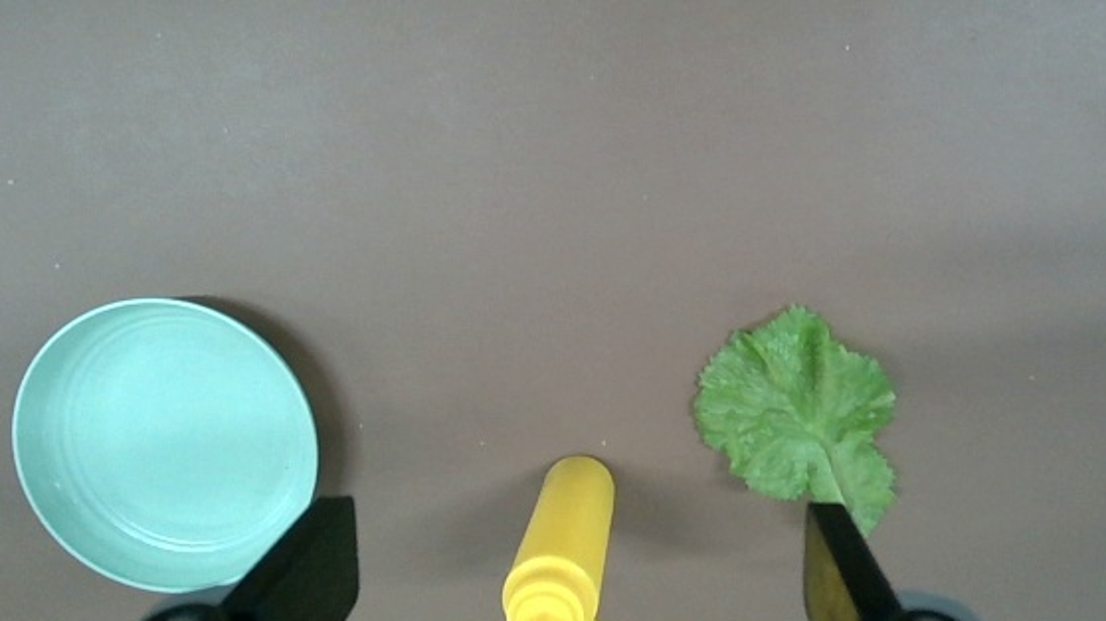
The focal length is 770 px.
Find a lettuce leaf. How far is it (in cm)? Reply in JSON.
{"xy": [794, 406], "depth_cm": 49.0}
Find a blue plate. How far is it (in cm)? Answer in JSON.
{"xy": [165, 434], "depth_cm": 51.1}
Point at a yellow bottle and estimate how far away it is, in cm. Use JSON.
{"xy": [551, 592], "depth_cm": 36.4}
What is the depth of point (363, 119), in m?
0.49
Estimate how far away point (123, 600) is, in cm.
53.1
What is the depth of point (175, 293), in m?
0.50
